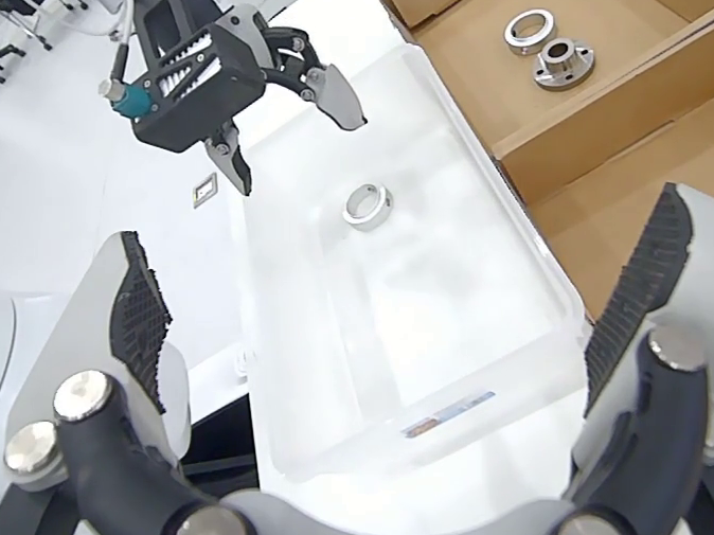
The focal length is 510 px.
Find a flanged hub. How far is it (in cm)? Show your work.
Pixel: (564, 64)
Endpoints: (534, 64), (594, 64)
Span in pixels = 594 − 534 = 60 px
Real span ≈ 5.4 cm
Distance = focal length × real span / span in pixels = 510 × 5.4 / 60 = 45.9 cm
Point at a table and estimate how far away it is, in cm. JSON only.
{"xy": [332, 9], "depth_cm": 74.6}
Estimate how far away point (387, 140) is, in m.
0.514
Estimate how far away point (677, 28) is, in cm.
42.8
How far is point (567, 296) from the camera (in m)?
0.258
